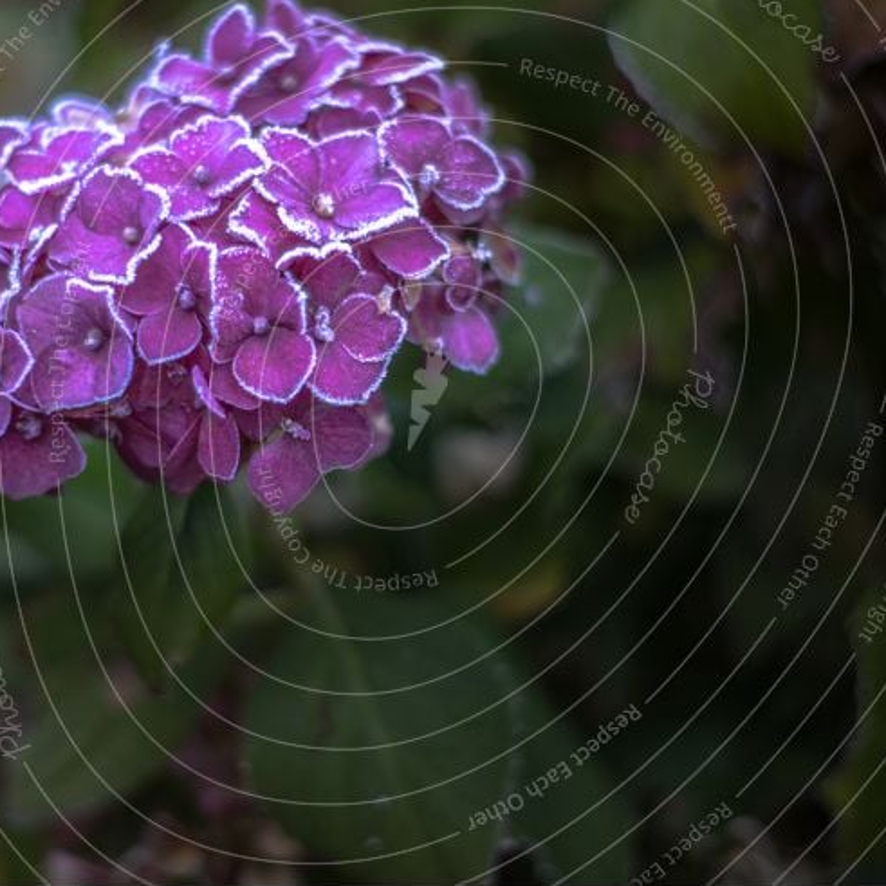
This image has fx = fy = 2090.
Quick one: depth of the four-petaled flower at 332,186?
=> 17.9 inches
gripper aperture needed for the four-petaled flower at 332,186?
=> 1.3 inches
